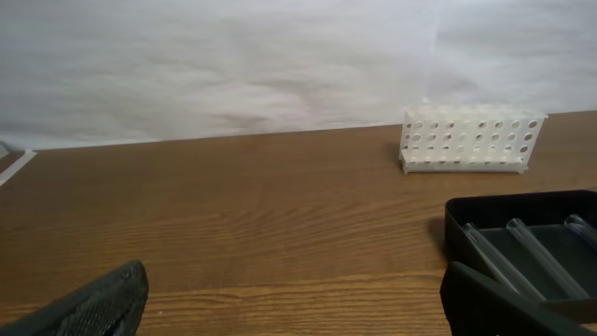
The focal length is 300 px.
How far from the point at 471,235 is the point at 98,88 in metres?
0.67

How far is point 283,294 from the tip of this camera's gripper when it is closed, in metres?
0.22

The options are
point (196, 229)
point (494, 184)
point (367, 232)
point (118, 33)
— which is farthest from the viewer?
point (118, 33)

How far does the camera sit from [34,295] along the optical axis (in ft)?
1.03

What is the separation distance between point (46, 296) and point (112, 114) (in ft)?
1.31

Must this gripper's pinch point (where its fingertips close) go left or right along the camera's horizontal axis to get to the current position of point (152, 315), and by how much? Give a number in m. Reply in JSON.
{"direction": "left", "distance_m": 0.132}

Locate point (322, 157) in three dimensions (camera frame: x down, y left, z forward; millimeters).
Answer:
(-20, -54, 536)

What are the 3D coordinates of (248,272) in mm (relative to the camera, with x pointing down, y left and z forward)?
(110, 46, 322)

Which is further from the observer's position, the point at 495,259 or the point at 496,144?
the point at 496,144

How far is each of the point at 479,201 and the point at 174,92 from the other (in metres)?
0.54

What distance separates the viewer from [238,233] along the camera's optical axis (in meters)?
0.38

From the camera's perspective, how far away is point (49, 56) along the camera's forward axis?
55.2cm

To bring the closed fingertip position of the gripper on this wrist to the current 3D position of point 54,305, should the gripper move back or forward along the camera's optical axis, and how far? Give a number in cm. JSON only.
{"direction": "back", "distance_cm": 2.8}

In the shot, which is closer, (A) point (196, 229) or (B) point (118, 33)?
(A) point (196, 229)

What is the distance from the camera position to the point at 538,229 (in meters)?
0.34

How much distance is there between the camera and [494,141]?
0.45 metres

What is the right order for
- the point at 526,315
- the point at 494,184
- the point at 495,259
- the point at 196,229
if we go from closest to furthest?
the point at 526,315 → the point at 495,259 → the point at 196,229 → the point at 494,184

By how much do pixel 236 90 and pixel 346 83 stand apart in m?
0.22

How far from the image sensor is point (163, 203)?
1.451 ft

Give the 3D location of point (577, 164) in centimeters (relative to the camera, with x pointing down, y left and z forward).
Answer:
(-0.6, -44.3, 46.3)

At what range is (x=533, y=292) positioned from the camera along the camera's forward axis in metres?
0.27

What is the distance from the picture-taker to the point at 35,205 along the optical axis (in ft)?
1.50

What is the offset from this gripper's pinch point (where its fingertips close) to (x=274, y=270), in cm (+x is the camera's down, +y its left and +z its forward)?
(7.2, 1.8, 22.6)

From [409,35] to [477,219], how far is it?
37.1cm

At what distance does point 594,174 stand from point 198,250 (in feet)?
1.86

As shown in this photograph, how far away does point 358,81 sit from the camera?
23.38 inches
